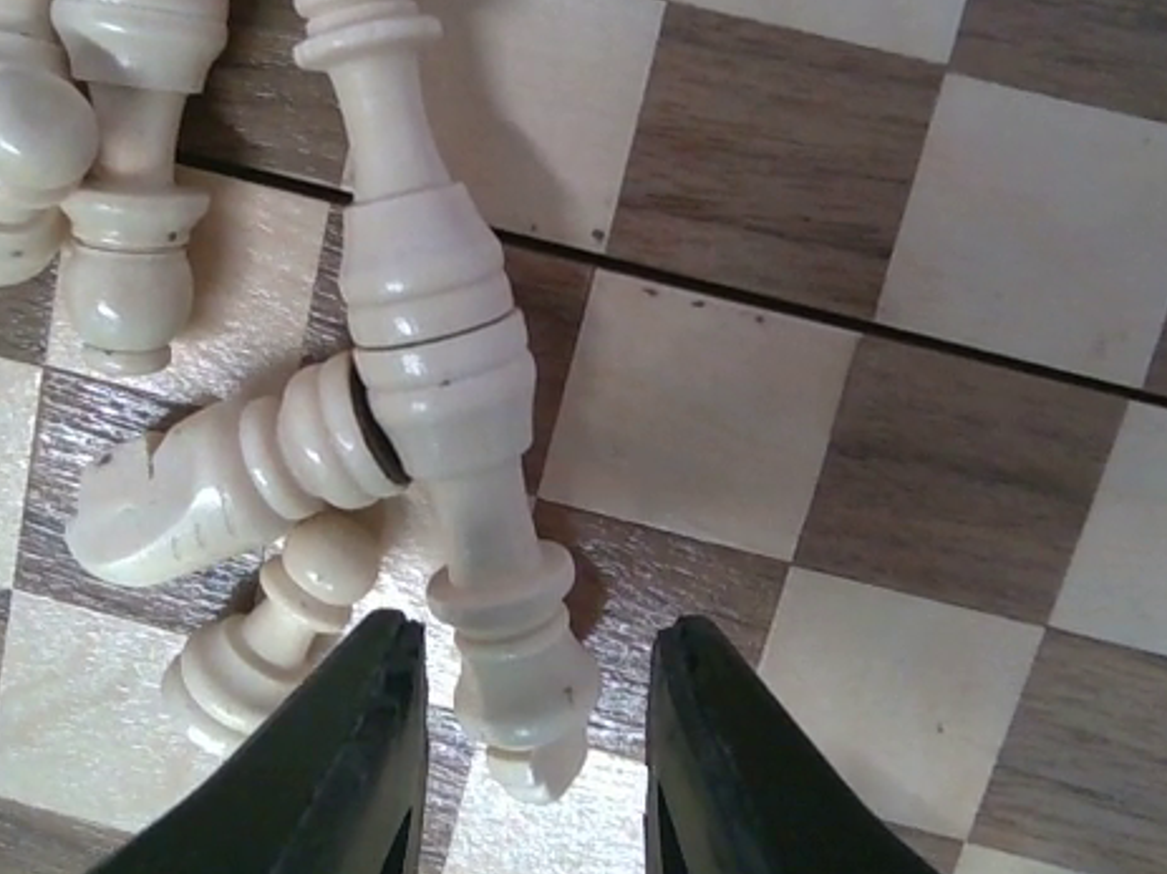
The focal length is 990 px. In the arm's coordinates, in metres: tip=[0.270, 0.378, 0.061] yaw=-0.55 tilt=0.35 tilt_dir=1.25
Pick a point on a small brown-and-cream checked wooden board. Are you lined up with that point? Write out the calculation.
Small brown-and-cream checked wooden board: pixel (883, 71)
Going straight down, the gripper lands at: (555, 614)
Error right in the picture ≈ 0.035 m
Error up in the picture ≈ 0.056 m
Picture right, in the arm's axes = (cos(yaw), sin(yaw)) = (cos(-0.55), sin(-0.55)) = (0.853, -0.523)
Picture up, in the arm's axes = (-sin(yaw), cos(yaw)) = (0.523, 0.853)
Move = error right × picture right + error up × picture up = 0.035 × (0.853, -0.523) + 0.056 × (0.523, 0.853) = (0.059, 0.029) m
Target = tip + move = (0.270, 0.378) + (0.059, 0.029) = (0.329, 0.407) m
Length of the move = √(0.059² + 0.029²) = 0.066 m
Lined up (within 0.02 m)? 0.066 ≥ 0.02, so no
